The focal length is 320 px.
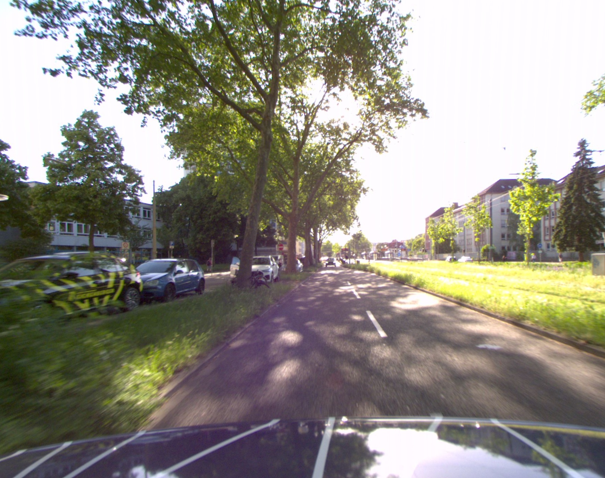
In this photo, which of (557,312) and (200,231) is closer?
(557,312)

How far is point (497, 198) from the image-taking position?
7630 cm

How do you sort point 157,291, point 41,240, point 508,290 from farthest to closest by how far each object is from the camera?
1. point 41,240
2. point 508,290
3. point 157,291

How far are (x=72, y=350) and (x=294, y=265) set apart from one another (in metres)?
22.3

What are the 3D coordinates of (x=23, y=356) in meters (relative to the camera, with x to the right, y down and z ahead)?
(-2.11, 0.90, 2.58)

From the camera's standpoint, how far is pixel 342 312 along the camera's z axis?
30.3 feet

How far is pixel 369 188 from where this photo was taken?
37797 millimetres

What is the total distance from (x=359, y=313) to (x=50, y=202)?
26219 millimetres

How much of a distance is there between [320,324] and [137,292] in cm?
509

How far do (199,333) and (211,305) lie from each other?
3.18 metres

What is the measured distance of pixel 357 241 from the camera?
167 feet

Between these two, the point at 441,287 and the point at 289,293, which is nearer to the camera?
the point at 441,287

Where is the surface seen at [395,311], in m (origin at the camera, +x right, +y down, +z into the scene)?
(2.79, 2.16, 8.97)

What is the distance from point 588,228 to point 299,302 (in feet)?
163

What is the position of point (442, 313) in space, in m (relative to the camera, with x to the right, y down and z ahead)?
(3.98, 2.11, 8.44)

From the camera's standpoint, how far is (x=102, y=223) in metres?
27.2

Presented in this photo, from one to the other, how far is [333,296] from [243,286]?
3817 mm

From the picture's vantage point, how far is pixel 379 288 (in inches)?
619

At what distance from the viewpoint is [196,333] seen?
6.00 metres

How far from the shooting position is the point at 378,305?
1025cm

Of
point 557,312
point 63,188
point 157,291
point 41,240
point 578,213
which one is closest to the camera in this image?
point 557,312

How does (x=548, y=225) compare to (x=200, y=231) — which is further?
(x=548, y=225)

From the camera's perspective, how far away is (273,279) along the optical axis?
1760 centimetres
